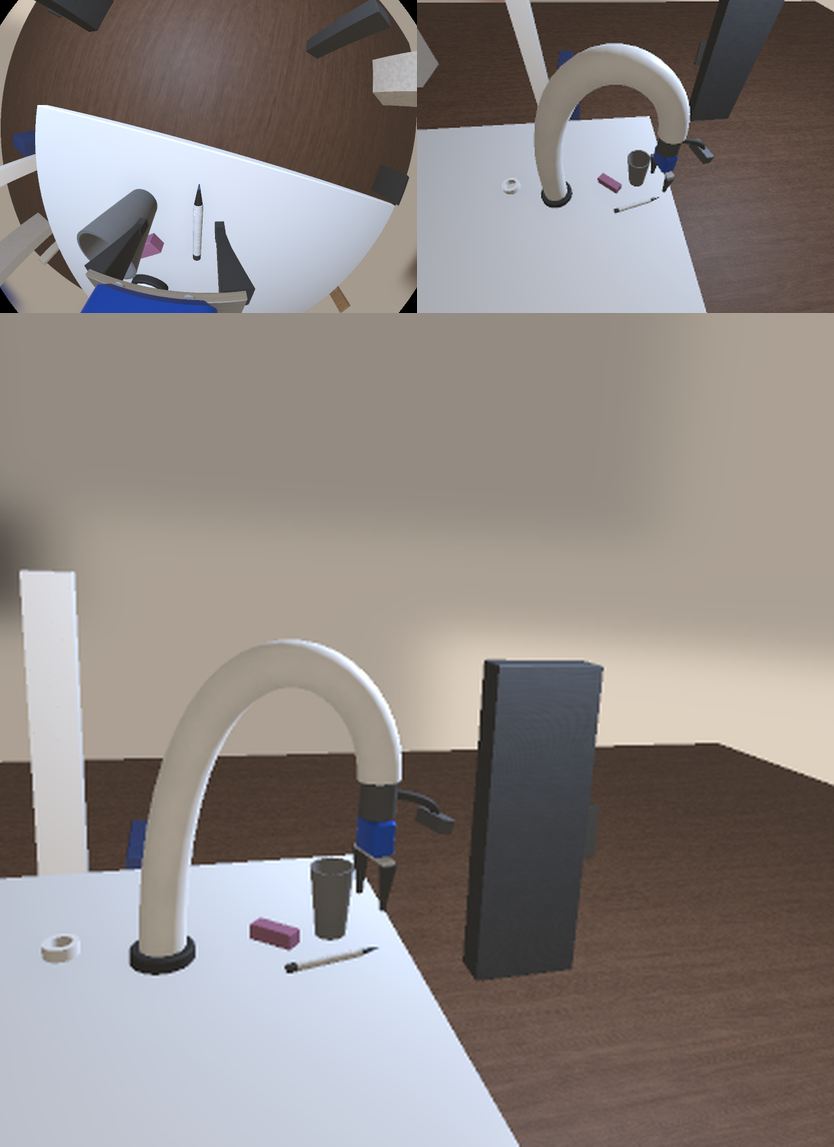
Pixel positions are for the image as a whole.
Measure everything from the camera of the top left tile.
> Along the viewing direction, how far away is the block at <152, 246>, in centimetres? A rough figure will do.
20 cm
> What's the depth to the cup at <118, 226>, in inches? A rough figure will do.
4 in
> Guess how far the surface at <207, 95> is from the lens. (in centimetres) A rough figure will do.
102 cm
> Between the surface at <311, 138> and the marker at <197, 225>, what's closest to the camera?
the marker at <197, 225>
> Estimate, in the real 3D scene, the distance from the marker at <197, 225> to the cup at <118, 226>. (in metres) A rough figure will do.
0.11 m
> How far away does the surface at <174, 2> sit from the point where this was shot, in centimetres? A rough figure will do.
81 cm
